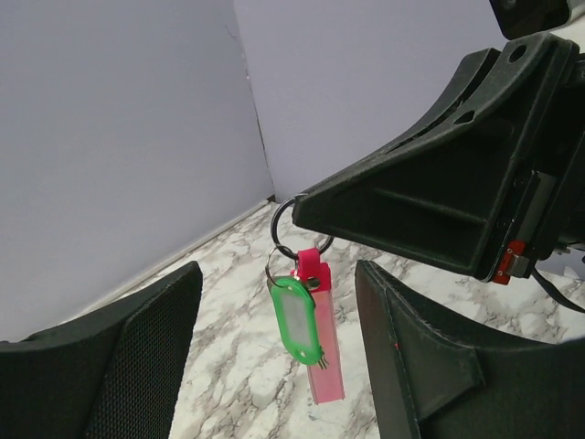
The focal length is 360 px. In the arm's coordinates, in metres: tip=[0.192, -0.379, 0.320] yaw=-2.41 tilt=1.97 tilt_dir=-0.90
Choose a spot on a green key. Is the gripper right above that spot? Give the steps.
Green key: pixel (293, 301)
Spot straight below the gripper: (284, 298)
Gap right in the image ≈ 0.004 m
Gap up in the image ≈ -0.001 m
Image right, in the arm's axes = (cos(yaw), sin(yaw)) = (cos(-2.41), sin(-2.41)) = (-0.744, -0.668)
Image up, in the arm's axes = (-sin(yaw), cos(yaw)) = (0.668, -0.744)
Move = gap right · image right + gap up · image up = 0.004 · (-0.744, -0.668) + (-0.001) · (0.668, -0.744) = (-0.004, -0.002) m
Goal = tip + move = (0.192, -0.379) + (-0.004, -0.002) = (0.188, -0.381) m
Length of the move = √((-0.004)² + (-0.002)²) = 0.004 m
Lined up (within 0.02 m)? 0.004 < 0.02, so yes
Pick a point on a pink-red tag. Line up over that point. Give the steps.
Pink-red tag: pixel (325, 381)
Spot straight below the gripper: (284, 298)
Gap right in the image ≈ 0.012 m
Gap up in the image ≈ -0.008 m
Image right, in the arm's axes = (cos(yaw), sin(yaw)) = (cos(-2.41), sin(-2.41)) = (-0.744, -0.668)
Image up, in the arm's axes = (-sin(yaw), cos(yaw)) = (0.668, -0.744)
Move = gap right · image right + gap up · image up = 0.012 · (-0.744, -0.668) + (-0.008) · (0.668, -0.744) = (-0.014, -0.002) m
Goal = tip + move = (0.192, -0.379) + (-0.014, -0.002) = (0.178, -0.381) m
Length of the move = √((-0.014)² + (-0.002)²) = 0.014 m
Lined up already (within 0.02 m)? 0.014 < 0.02, so yes
